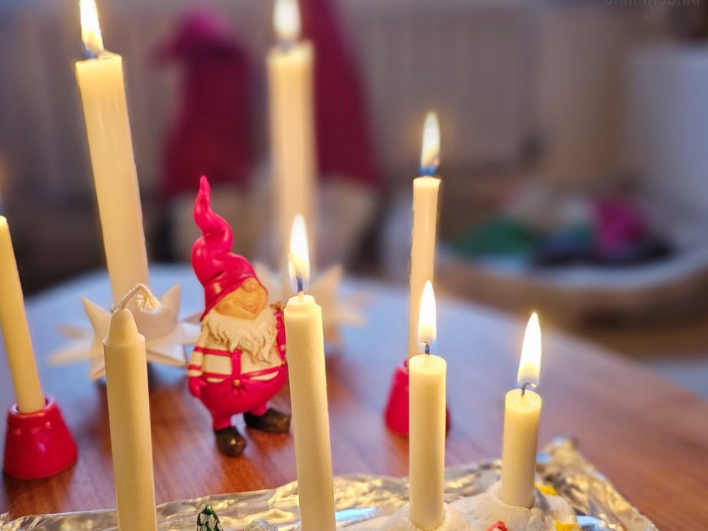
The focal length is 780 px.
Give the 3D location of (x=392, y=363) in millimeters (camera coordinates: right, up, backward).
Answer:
(44, -111, -882)

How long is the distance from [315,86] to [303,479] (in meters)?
1.74

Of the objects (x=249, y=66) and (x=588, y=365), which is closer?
(x=588, y=365)

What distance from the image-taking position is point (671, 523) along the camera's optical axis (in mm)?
638

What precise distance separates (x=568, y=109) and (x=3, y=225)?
2306mm

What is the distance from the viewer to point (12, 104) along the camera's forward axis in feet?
6.94

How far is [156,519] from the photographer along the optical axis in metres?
0.52

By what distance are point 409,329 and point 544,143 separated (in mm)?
2062

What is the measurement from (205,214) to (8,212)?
1762 millimetres

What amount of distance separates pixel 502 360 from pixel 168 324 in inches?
15.7

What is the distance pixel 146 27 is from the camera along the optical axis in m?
2.10

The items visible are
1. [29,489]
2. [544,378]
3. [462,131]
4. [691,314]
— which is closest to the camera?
[29,489]

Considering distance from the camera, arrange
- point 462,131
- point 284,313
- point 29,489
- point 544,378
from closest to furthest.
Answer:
point 284,313 → point 29,489 → point 544,378 → point 462,131

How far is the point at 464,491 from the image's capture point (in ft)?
2.12

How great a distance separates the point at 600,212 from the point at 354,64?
0.77m

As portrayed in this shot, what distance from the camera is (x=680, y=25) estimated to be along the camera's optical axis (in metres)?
2.56

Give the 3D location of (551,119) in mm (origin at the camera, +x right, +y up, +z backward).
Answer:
(646, 476, -2606)

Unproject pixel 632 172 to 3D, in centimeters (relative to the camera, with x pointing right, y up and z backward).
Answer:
(92, 31, -264)

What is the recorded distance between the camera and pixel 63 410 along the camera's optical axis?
2.50ft

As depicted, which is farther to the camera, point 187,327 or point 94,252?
point 94,252

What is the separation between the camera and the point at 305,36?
2.11m

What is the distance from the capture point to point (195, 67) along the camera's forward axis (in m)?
1.97

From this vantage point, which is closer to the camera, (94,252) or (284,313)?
(284,313)
